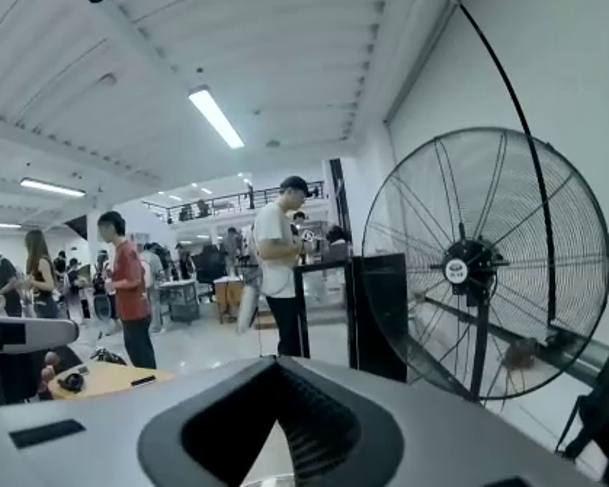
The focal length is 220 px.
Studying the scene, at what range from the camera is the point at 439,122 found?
5.292 ft

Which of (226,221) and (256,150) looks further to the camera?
(226,221)

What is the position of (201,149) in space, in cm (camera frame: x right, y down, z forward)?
(-170.6, -161.4, 328.6)

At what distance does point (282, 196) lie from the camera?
163.8 cm

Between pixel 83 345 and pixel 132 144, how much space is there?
3.425 meters

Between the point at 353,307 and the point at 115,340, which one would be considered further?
the point at 115,340

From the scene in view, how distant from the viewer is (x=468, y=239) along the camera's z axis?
1.990 ft

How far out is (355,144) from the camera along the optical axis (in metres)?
3.695

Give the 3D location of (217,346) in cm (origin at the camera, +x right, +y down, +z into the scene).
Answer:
(-115.8, 140.3, 263.5)

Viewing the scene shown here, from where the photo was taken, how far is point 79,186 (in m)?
3.114

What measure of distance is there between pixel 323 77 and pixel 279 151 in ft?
6.171

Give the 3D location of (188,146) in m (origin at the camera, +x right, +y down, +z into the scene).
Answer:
(-1.835, -1.591, 3.067)

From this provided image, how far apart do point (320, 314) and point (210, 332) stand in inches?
104.51

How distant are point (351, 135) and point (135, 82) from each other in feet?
10.839

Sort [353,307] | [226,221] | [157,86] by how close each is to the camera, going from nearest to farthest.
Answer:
[353,307]
[157,86]
[226,221]

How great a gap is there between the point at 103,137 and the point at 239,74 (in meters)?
2.097

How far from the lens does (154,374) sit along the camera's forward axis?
1120mm

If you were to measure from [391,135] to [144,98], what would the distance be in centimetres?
298.3

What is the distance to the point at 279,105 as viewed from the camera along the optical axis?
8.401 ft

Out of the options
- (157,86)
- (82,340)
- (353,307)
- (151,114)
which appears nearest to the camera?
(353,307)

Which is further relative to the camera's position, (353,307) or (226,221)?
(226,221)

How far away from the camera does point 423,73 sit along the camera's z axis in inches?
62.28

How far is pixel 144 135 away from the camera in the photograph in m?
2.446
